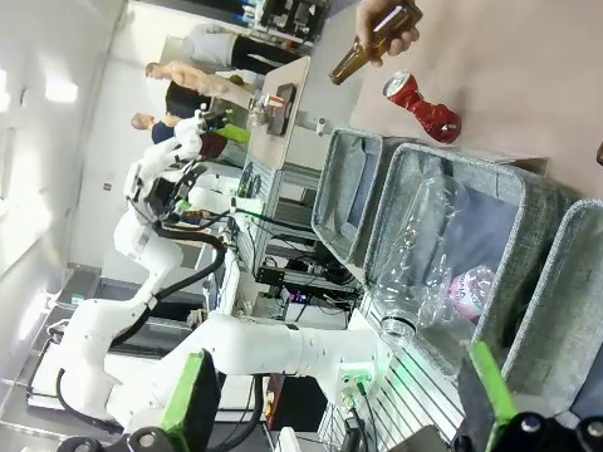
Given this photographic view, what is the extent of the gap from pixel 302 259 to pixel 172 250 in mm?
1601

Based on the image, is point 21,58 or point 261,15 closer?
point 21,58

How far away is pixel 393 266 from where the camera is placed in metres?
0.66

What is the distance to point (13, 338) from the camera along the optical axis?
11.324 ft

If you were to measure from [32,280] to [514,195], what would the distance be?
449.6 cm

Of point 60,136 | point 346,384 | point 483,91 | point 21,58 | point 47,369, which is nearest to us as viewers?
point 483,91

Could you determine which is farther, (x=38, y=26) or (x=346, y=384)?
(x=38, y=26)

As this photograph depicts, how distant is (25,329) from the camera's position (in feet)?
12.30

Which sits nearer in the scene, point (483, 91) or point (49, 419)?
point (483, 91)

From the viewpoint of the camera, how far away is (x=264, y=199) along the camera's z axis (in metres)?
2.40

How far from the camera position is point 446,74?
2.316 feet

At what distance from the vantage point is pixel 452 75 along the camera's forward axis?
68.5 centimetres

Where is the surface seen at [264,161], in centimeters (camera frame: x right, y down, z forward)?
(-21.4, -37.0, 258.5)

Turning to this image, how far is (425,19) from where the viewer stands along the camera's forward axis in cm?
80.4

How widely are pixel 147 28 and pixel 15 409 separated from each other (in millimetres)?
4401

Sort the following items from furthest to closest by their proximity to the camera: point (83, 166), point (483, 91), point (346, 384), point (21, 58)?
point (83, 166), point (21, 58), point (346, 384), point (483, 91)

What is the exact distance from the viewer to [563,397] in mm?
362

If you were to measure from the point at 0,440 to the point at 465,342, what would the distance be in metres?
3.46

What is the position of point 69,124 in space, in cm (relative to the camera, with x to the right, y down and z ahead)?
(-241.4, -105.2, 423.7)

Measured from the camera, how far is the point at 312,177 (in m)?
2.69

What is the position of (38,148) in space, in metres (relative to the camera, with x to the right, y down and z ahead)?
(-2.315, -0.683, 3.501)

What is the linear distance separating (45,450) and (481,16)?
351.7 centimetres

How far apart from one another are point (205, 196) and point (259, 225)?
34.9 centimetres
